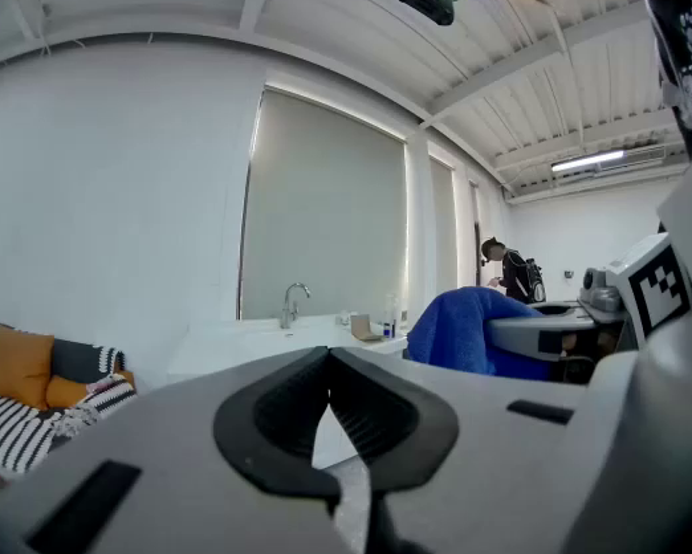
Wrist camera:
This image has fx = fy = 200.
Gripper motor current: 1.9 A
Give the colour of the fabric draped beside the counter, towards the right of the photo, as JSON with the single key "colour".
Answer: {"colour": "blue"}
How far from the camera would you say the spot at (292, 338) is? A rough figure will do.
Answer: Roughly 1.0 m.
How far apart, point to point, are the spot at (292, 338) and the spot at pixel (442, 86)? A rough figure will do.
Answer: I'd say 2.6 m.
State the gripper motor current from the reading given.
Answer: 1.9 A
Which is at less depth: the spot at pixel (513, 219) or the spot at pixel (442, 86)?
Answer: The spot at pixel (442, 86) is closer.
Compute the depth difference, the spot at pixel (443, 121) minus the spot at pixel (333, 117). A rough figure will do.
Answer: By about 0.4 m.
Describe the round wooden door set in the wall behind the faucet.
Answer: What's behind the faucet isn't a round wooden door but a tall rectangular window covered by a pale blind.
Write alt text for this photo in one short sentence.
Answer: A wide-angle view past a robot gripper of a white room with a faucet, a sofa with cushions and a person in the background.
